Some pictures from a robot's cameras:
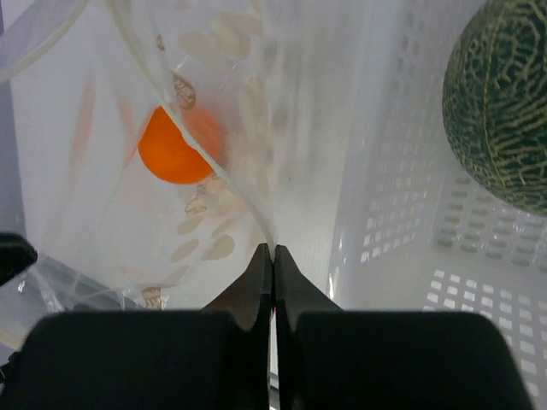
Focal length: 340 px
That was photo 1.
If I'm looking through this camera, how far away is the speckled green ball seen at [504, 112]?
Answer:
Roughly 130 millimeters.
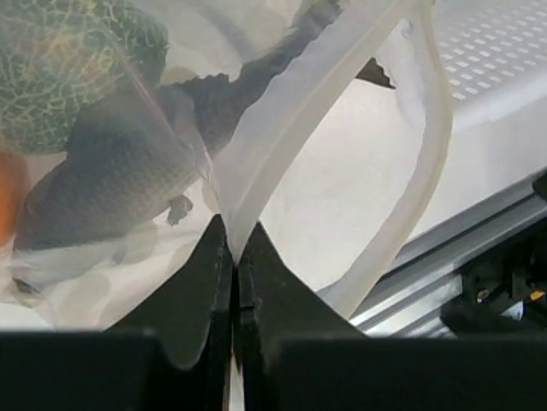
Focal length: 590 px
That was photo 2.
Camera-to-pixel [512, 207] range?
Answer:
I'd estimate 567 millimeters.
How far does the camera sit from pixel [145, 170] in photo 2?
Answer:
Its depth is about 258 millimeters.
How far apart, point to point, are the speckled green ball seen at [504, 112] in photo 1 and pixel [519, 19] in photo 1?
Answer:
Estimated: 34 millimeters.
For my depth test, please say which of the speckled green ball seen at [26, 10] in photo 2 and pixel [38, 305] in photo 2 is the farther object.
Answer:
Pixel [38, 305] in photo 2 is further.
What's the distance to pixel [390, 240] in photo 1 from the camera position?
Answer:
About 267 millimeters from the camera.
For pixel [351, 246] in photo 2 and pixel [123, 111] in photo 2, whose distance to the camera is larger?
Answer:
Pixel [351, 246] in photo 2 sits farther back.
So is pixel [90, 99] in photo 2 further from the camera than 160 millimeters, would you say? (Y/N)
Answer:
Y
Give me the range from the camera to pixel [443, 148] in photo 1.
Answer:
Maybe 235 millimeters.
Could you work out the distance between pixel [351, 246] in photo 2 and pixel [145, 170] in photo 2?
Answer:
Around 255 millimeters, point to point.
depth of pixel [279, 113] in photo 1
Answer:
The camera is 299 millimeters from pixel [279, 113] in photo 1.
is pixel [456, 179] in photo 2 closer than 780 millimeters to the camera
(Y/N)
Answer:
Y
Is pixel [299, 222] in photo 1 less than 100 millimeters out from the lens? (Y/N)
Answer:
N
